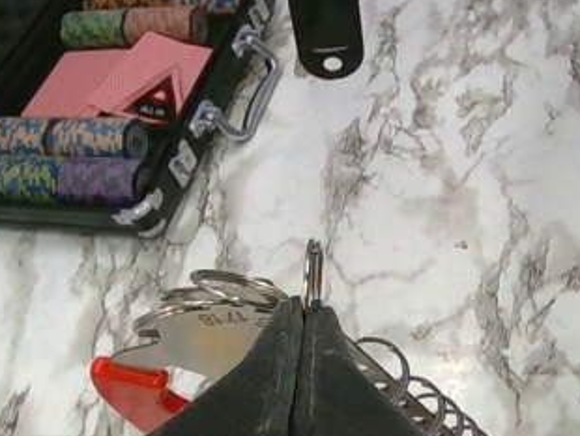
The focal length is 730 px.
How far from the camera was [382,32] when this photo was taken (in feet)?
2.087

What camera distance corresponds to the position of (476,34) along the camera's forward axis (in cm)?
60.0

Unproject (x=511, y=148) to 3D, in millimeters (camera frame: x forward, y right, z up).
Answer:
(509, 157, 49)

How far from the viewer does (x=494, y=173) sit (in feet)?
1.638

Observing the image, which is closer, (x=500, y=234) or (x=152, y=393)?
(x=152, y=393)

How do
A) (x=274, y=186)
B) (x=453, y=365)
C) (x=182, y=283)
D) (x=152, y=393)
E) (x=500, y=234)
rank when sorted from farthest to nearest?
1. (x=274, y=186)
2. (x=182, y=283)
3. (x=500, y=234)
4. (x=453, y=365)
5. (x=152, y=393)

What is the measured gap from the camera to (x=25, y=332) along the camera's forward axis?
1.726ft

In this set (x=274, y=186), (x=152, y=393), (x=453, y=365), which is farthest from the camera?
(x=274, y=186)

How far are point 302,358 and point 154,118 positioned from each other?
20.35 inches

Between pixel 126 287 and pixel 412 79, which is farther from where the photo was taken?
pixel 412 79

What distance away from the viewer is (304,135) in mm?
577

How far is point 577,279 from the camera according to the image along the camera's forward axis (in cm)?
42.8

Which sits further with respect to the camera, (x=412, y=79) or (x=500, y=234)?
(x=412, y=79)

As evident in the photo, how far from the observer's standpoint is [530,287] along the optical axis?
1.425ft

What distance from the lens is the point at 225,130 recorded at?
1.896 ft

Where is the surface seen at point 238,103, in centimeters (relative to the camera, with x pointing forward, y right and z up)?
(62.0, -4.2, 9.5)

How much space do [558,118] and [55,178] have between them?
0.371 m

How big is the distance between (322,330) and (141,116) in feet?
1.677

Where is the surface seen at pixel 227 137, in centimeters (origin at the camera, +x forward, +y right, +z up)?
(59.6, -5.0, 6.4)

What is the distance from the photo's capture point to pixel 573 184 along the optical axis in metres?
0.474

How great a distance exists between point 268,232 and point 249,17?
222 mm

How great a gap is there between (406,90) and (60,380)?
33.2cm

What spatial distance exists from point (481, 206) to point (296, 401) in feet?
1.345
